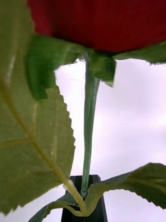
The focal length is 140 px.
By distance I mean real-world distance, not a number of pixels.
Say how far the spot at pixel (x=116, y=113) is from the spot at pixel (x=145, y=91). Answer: approximately 5.1 cm
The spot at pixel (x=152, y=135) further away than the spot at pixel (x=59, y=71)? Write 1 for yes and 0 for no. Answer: 1
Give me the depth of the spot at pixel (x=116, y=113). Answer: approximately 19.3 cm
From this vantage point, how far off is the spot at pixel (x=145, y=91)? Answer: approximately 19.0 cm
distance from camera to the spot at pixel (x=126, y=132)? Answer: approximately 20.1 cm
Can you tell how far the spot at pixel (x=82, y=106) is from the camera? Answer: approximately 18.5 cm
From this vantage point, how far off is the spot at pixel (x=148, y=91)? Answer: approximately 19.1 cm
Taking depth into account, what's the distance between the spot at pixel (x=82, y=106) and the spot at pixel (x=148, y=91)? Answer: approximately 9.7 cm
